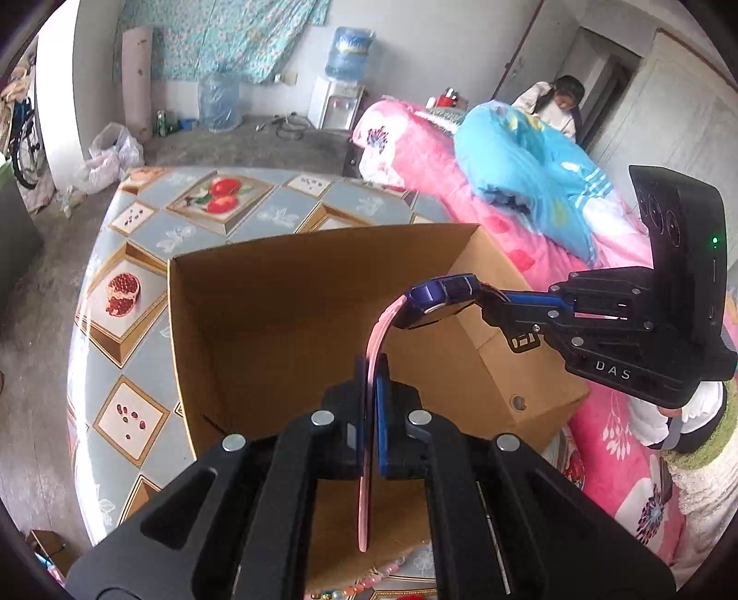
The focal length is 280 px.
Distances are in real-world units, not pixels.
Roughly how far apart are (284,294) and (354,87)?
1825 mm

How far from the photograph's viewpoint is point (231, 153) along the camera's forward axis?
49.59 inches

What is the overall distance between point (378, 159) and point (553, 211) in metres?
0.462

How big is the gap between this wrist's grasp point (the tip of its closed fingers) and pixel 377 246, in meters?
0.142

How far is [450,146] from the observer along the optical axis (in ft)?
1.961

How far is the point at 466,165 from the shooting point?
47.9cm

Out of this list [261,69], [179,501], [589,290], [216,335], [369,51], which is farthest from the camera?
[369,51]

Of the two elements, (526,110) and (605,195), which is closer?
(605,195)

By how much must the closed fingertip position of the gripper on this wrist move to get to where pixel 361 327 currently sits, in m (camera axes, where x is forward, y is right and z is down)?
(0.174, -0.010, 0.002)

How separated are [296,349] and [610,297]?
0.269 meters

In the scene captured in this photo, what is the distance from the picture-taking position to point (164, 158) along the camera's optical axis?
110.9 cm

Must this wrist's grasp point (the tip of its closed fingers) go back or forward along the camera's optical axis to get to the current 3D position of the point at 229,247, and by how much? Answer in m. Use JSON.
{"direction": "forward", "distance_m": 0.049}

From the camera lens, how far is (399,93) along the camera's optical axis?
1.771 m

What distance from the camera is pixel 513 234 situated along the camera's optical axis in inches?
18.13

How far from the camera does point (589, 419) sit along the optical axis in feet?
0.974

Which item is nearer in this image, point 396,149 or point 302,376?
point 302,376

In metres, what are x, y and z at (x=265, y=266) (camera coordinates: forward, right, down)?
(0.210, -0.082, -0.021)

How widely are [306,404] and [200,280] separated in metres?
0.140

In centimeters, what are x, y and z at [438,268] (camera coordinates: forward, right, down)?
(32.9, 8.0, -3.0)

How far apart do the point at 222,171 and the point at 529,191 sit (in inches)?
20.83

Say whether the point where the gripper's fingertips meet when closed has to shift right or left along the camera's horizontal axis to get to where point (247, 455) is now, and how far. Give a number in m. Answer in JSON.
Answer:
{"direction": "left", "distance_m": 0.034}

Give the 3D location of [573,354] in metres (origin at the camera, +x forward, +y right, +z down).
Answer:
(0.108, 0.097, 0.029)

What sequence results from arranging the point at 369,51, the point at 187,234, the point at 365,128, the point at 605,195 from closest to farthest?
the point at 187,234 → the point at 605,195 → the point at 365,128 → the point at 369,51

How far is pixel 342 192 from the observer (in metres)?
0.437

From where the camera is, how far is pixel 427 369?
0.295m

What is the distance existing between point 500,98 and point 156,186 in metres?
2.571

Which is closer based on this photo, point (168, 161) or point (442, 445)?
point (442, 445)
